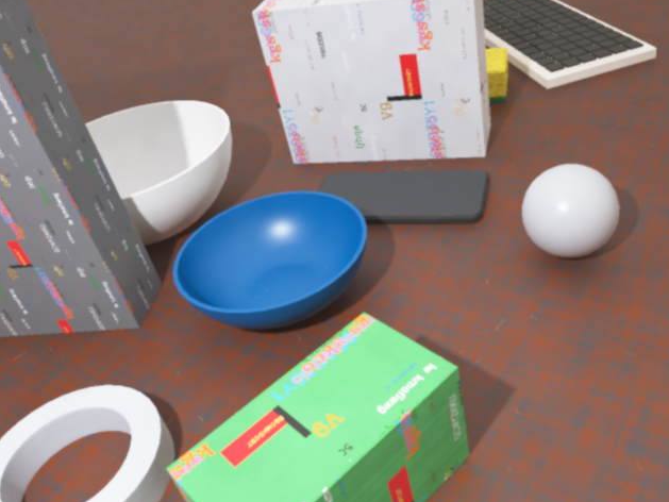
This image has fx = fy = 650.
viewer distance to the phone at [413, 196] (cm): 56.0
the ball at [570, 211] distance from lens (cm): 42.5
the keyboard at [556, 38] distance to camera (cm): 75.1
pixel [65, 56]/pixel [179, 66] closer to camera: pixel [179, 66]
